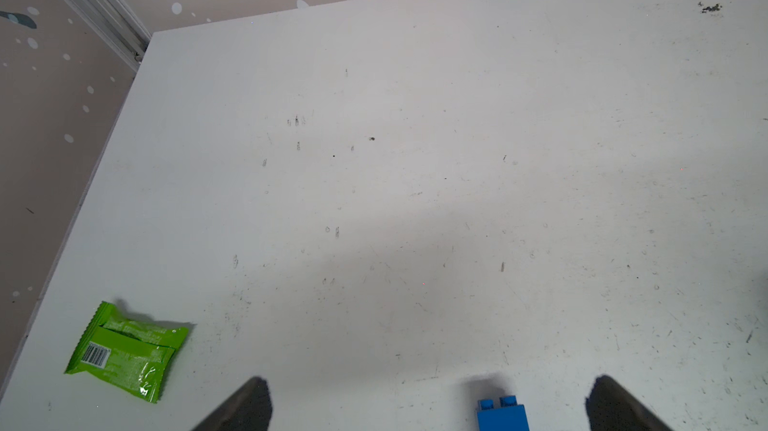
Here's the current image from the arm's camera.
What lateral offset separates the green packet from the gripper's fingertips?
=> Left by 244 mm.
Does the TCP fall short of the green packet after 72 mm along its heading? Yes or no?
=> Yes.
